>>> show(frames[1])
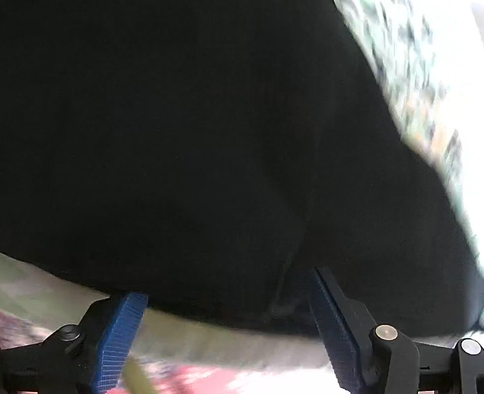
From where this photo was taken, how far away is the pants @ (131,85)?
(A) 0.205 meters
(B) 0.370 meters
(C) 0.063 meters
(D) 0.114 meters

(D) 0.114 meters

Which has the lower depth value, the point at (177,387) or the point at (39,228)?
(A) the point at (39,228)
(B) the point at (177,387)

(A) the point at (39,228)

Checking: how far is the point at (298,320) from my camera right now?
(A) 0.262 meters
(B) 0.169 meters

(B) 0.169 meters

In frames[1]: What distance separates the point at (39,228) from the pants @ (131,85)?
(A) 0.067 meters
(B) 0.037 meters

(A) 0.067 meters

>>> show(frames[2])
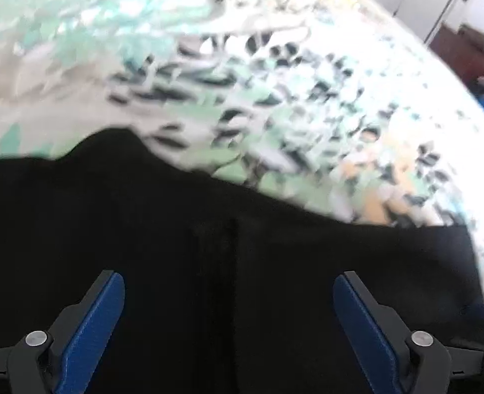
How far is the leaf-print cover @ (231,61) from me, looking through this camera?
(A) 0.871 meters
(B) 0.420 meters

(B) 0.420 meters

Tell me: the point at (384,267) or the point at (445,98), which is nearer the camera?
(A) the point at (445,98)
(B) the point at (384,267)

(B) the point at (384,267)

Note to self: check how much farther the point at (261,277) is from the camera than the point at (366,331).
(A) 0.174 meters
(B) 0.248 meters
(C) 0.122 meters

(C) 0.122 meters

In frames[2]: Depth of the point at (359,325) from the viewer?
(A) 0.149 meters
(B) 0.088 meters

(B) 0.088 meters

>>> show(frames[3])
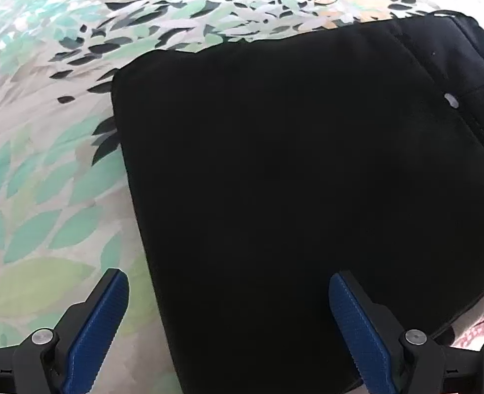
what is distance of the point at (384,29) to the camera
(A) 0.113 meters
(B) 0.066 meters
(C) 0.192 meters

(C) 0.192 meters

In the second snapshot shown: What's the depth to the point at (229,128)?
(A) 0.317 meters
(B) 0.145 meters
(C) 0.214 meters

(A) 0.317 meters

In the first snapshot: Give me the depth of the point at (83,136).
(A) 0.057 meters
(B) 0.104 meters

(B) 0.104 meters

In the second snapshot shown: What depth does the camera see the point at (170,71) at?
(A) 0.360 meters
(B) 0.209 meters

(A) 0.360 meters

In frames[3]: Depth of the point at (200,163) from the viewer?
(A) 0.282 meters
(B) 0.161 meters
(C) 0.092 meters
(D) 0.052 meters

(B) 0.161 meters

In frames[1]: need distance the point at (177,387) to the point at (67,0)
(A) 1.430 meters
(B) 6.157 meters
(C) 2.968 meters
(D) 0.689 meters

(D) 0.689 meters

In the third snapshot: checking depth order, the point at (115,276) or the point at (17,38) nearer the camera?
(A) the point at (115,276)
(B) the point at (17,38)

(A) the point at (115,276)

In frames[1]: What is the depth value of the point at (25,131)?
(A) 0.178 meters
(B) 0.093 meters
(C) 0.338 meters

(B) 0.093 meters

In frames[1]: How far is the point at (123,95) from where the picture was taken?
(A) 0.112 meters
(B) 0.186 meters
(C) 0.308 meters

(A) 0.112 meters

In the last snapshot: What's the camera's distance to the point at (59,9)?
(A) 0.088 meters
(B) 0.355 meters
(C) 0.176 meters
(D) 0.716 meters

(B) 0.355 meters

